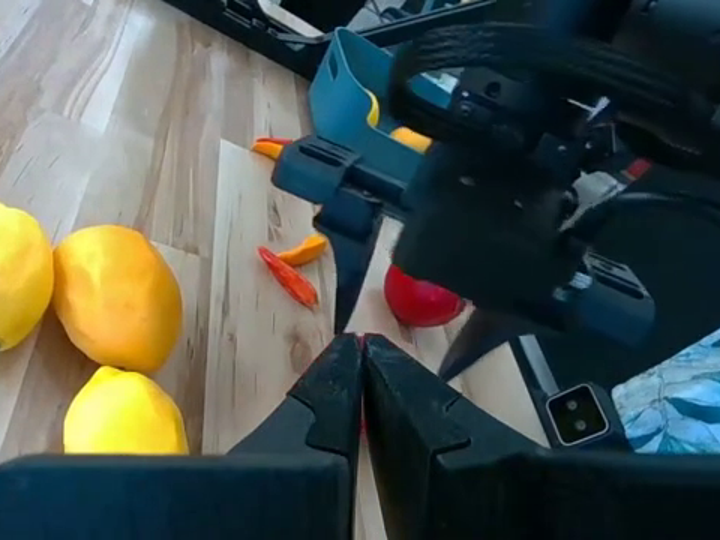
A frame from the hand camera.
> Let me know the depth of the surface at (390, 53). Tell me briefly.
I'd estimate 594 mm.
> Which sits further from the lens, the surface at (248, 318) or the surface at (539, 108)? Tell me briefly.
The surface at (248, 318) is further away.
> Is the surface at (684, 117) nearer to the point the photo was taken from than the surface at (597, 297)? True or false?
True
> Which is at less depth: the surface at (647, 260) or the surface at (377, 443)? Tell me briefly.
The nearer one is the surface at (377, 443).
> How much distance lies between the surface at (684, 117) and the surface at (248, 318), point to point? Tell me briefly.
approx 244 mm
